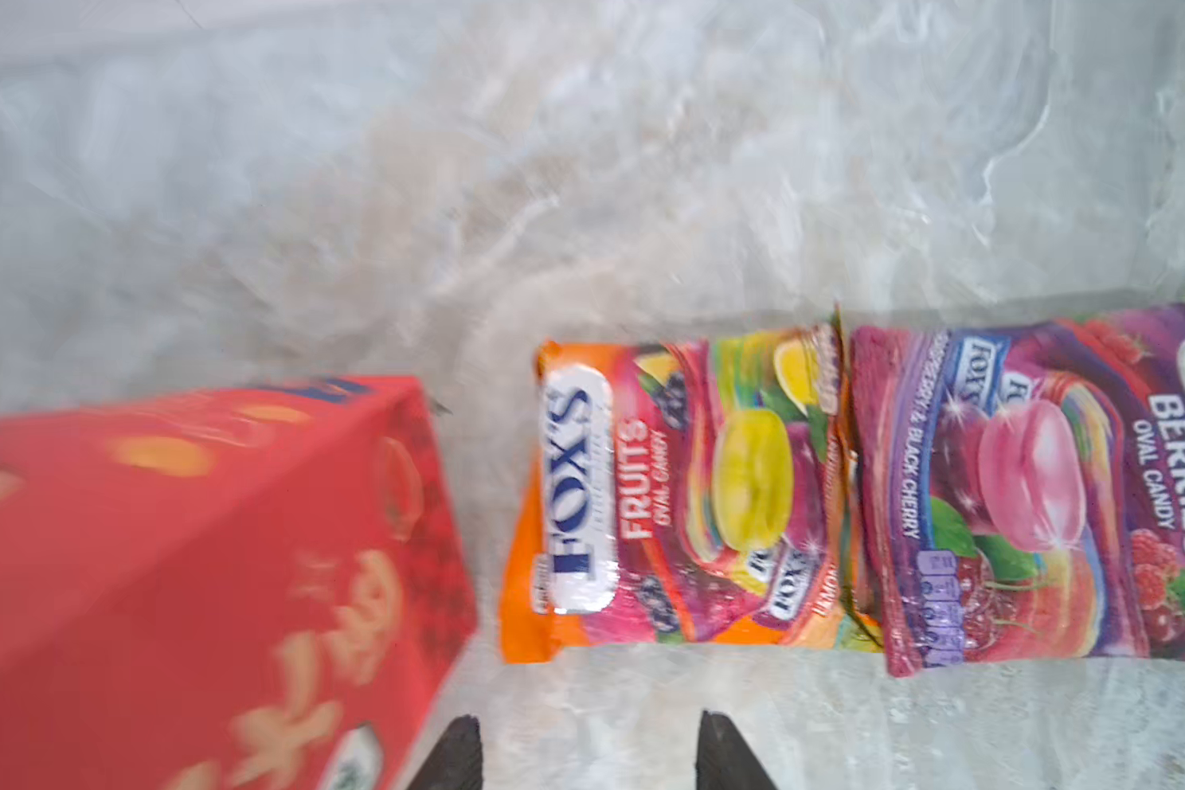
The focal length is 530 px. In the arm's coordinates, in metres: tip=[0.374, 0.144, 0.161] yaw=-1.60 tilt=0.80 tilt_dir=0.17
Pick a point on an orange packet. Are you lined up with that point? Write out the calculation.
Orange packet: pixel (677, 497)
Where the gripper would land if lowered vertically: (649, 675)
Gap right in the image ≈ 0.017 m
Gap up in the image ≈ 0.064 m
Image right, in the arm's axes = (cos(yaw), sin(yaw)) = (cos(-1.60), sin(-1.60)) = (-0.029, -1.000)
Image up, in the arm's axes = (-sin(yaw), cos(yaw)) = (1.000, -0.029)
Move = gap right · image right + gap up · image up = 0.017 · (-0.029, -1.000) + 0.064 · (1.000, -0.029) = (0.064, -0.019) m
Goal = tip + move = (0.374, 0.144) + (0.064, -0.019) = (0.438, 0.125) m
Distance to move = √(0.064² + (-0.019)²) = 0.067 m
Lined up (within 0.02 m)? 0.067 ≥ 0.02, so no
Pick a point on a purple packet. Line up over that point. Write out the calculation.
Purple packet: pixel (1075, 497)
Where the gripper would land if lowered vertically: (649, 675)
Gap right in the image ≈ 0.154 m
Gap up in the image ≈ 0.059 m
Image right, in the arm's axes = (cos(yaw), sin(yaw)) = (cos(-1.60), sin(-1.60)) = (-0.029, -1.000)
Image up, in the arm's axes = (-sin(yaw), cos(yaw)) = (1.000, -0.029)
Move = gap right · image right + gap up · image up = 0.154 · (-0.029, -1.000) + 0.059 · (1.000, -0.029) = (0.055, -0.156) m
Goal = tip + move = (0.374, 0.144) + (0.055, -0.156) = (0.429, -0.012) m
Distance to move = √(0.055² + (-0.156)²) = 0.165 m
Lined up already (within 0.02 m)? 0.165 ≥ 0.02, so no
